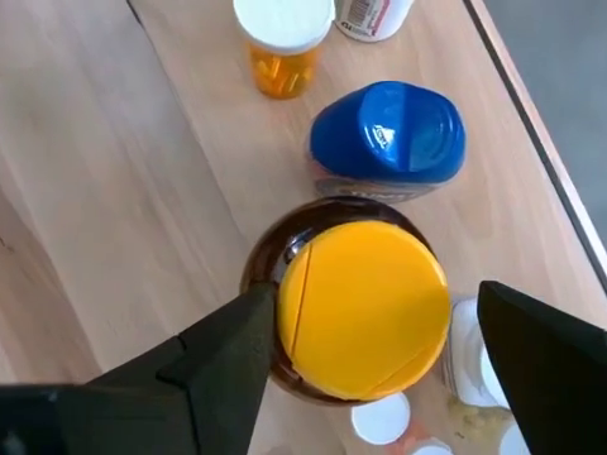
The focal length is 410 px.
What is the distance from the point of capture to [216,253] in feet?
0.906

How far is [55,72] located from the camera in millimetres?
281

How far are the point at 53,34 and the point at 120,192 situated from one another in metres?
0.113

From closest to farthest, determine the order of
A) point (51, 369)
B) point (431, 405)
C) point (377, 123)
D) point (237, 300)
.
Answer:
point (237, 300) → point (377, 123) → point (431, 405) → point (51, 369)

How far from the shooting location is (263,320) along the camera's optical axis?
0.092m

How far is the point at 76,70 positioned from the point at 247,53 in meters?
0.122

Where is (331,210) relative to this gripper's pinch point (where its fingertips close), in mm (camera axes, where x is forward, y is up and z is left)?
(11, 24, 13)

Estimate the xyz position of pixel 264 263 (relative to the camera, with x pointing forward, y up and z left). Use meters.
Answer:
(0.119, -0.010, 0.011)

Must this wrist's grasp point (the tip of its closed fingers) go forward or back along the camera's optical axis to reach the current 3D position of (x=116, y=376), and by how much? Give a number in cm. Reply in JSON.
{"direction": "back", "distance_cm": 4.5}

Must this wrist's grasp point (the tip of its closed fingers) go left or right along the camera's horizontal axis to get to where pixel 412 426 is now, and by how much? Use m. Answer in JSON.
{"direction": "right", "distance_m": 0.041}

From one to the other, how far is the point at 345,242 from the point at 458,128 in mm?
90

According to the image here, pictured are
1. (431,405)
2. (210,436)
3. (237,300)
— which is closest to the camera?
(210,436)

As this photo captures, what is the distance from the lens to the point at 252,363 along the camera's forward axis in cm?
8.6

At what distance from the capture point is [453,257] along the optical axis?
0.240 m

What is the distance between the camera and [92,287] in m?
0.270

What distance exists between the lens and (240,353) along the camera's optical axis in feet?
0.260

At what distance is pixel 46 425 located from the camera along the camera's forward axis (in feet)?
0.124

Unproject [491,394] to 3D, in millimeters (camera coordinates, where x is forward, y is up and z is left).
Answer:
(159, -68, -76)

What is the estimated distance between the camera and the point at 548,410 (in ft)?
0.235

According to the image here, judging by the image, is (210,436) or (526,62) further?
(526,62)

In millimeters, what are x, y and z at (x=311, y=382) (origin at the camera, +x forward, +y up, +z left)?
(96, -36, -2)

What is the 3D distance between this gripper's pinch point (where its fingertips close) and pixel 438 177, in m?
0.070

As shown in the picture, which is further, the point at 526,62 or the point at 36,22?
the point at 526,62

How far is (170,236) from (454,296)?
0.184 meters

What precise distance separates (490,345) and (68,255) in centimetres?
26.0

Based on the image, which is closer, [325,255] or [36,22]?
[325,255]
